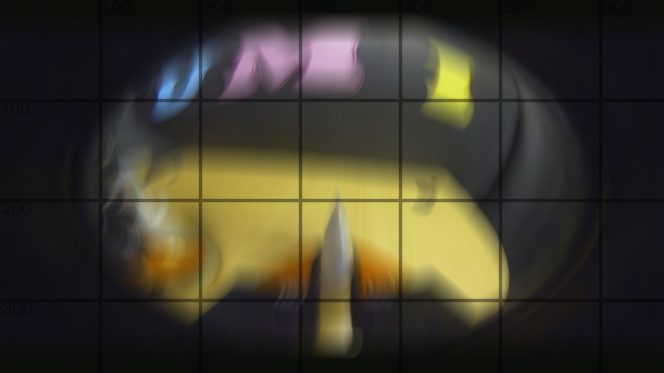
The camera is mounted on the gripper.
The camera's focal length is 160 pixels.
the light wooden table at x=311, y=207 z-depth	29 centimeters
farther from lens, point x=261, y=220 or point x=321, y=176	Point x=321, y=176
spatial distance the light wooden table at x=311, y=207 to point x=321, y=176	15 centimeters
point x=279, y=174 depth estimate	40 centimeters
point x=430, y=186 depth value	42 centimeters
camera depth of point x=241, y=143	42 centimeters
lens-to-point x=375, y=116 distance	34 centimeters
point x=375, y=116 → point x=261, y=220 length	38 centimeters
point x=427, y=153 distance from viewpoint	40 centimeters
